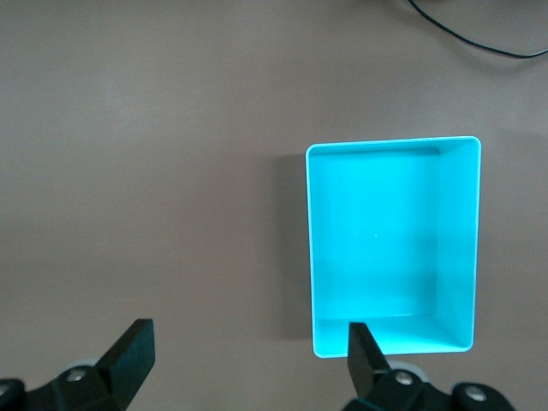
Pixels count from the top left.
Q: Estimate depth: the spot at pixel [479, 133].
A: 55.2 centimetres.
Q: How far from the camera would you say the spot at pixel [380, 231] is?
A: I'd estimate 57.8 centimetres.
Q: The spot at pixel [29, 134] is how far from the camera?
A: Around 56.4 centimetres.
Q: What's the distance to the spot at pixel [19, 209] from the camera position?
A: Its depth is about 58.3 centimetres.
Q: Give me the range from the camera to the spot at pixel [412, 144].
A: It's about 48.9 centimetres away.
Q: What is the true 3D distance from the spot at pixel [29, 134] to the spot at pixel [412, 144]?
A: I'd say 63.1 centimetres.
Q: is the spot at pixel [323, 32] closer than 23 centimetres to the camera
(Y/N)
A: N.
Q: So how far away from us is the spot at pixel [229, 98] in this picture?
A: It's about 55.2 centimetres away.
